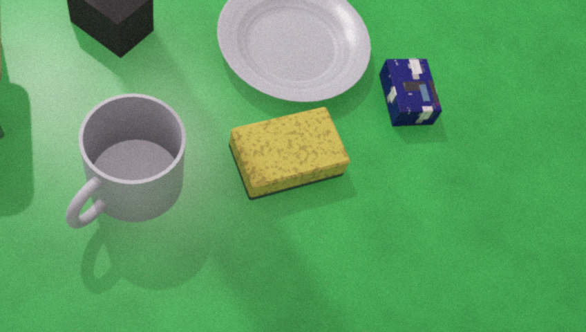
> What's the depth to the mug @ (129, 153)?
607 mm
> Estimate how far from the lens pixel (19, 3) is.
669 mm
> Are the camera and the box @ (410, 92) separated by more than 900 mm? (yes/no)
no
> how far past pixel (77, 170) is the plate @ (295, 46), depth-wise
104 mm
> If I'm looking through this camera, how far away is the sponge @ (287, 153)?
607 mm
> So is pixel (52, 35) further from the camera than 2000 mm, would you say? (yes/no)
no
